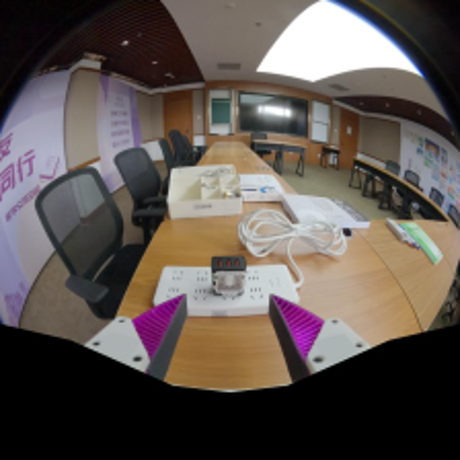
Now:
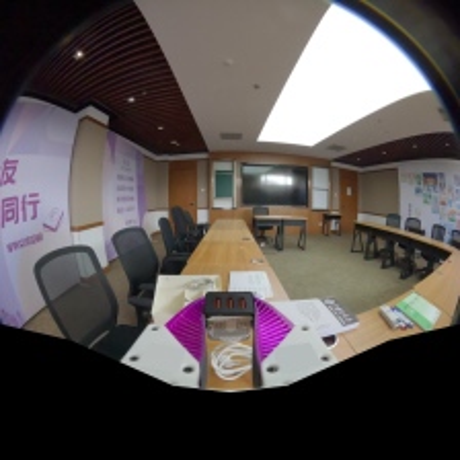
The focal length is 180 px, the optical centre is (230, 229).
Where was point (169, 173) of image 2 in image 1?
[163, 104]
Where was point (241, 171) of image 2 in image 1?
[239, 99]
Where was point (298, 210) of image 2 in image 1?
[297, 139]
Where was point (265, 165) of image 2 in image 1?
[264, 94]
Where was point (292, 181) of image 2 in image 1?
[291, 113]
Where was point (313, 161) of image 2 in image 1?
[313, 96]
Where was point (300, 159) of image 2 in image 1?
[301, 92]
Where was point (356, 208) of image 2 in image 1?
[355, 147]
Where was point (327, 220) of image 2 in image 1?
[325, 153]
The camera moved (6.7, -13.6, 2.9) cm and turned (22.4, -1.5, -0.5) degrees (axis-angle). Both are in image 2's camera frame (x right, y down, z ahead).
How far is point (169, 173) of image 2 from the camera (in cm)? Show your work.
In image 1: (163, 104)
Lens distortion: too large to triangulate
Estimated depth ≈ 532.3 cm
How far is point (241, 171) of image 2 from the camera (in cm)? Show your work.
In image 1: (239, 99)
Lens distortion: too large to triangulate
Estimated depth ≈ 530.8 cm
